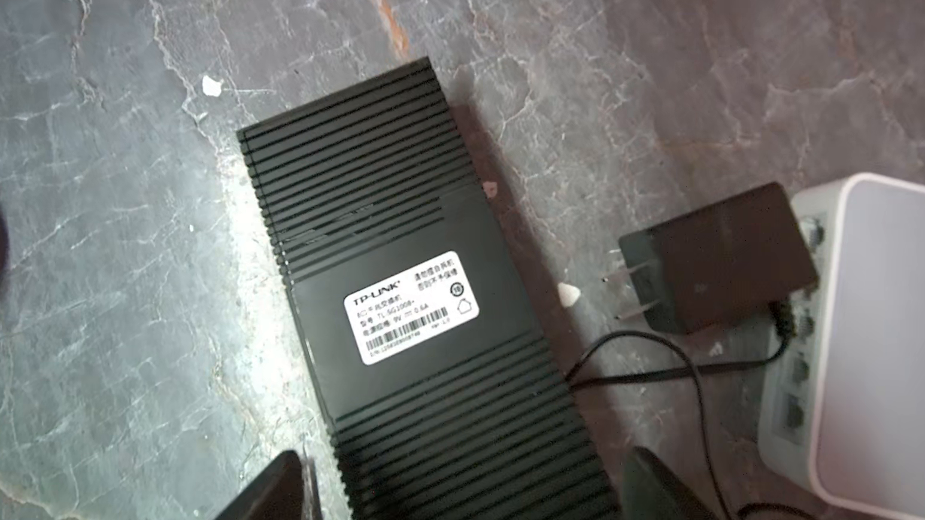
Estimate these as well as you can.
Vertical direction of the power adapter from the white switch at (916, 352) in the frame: up
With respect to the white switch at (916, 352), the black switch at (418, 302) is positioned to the left in the frame.
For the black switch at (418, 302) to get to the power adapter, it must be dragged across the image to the right.
